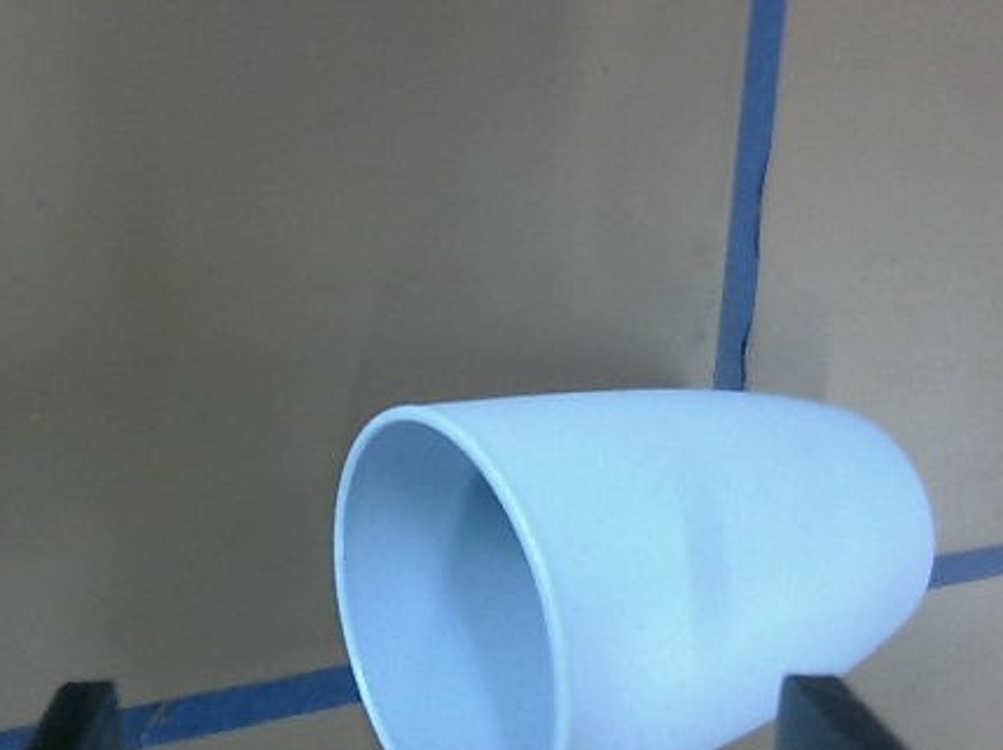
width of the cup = 0.068 metres.
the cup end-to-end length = 0.120 metres.
